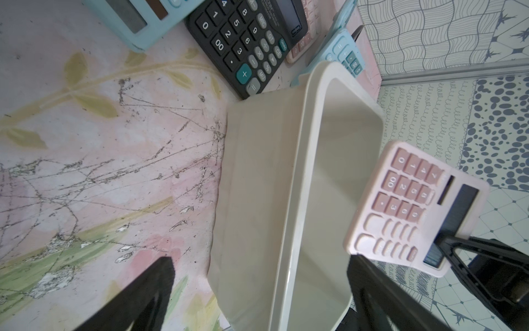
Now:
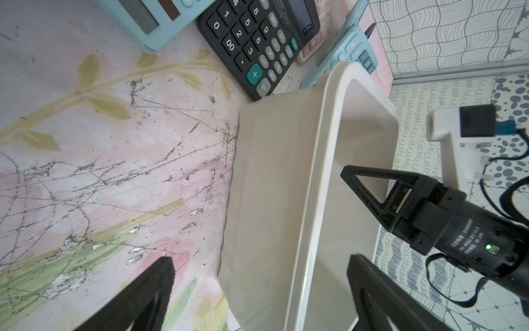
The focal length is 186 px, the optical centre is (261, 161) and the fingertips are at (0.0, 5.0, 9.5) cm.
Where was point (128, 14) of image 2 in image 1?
[116, 14]
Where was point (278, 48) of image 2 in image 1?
[267, 48]
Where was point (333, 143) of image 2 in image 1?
[315, 139]
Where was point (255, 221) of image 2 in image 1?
[244, 217]
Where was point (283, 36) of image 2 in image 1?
[272, 37]
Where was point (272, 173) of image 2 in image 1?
[260, 170]
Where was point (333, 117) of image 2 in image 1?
[315, 114]
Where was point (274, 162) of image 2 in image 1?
[261, 159]
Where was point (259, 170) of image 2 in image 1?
[247, 167]
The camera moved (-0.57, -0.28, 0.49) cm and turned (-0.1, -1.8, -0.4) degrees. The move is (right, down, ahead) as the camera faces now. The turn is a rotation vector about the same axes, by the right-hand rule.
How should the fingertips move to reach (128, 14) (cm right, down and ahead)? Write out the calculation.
Same point in image 1: (116, 14)
Lens distortion: small
Without the rotation = (116, 14) rotated by (0.1, 1.8, 0.4) degrees = (126, 16)
Parallax in x = 126 - 128 = -2 px, too small to triangulate
Depth by eye ≈ 13.2 cm
Right of the camera ≈ -9.4 cm
Down from the camera ≈ -9.8 cm
From the fingertips = (right, down, depth) - fingertips = (-9.4, -9.8, 13.2) - (0.0, 5.0, 9.5) = (-9.4, -14.8, 3.7) cm
Between the fingers? no
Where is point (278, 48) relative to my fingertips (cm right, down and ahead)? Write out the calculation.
Same point in image 1: (267, 48)
Lens distortion: small
Without the rotation = (267, 48) rotated by (0.1, 1.8, 0.4) degrees = (274, 47)
Parallax in x = 274 - 278 = -4 px, too small to triangulate
Depth by eye ≈ 24.8 cm
Right of the camera ≈ 2.3 cm
Down from the camera ≈ -14.1 cm
From the fingertips = (right, down, depth) - fingertips = (2.3, -14.1, 24.8) - (0.0, 5.0, 9.5) = (2.3, -19.1, 15.3) cm
Between the fingers? no
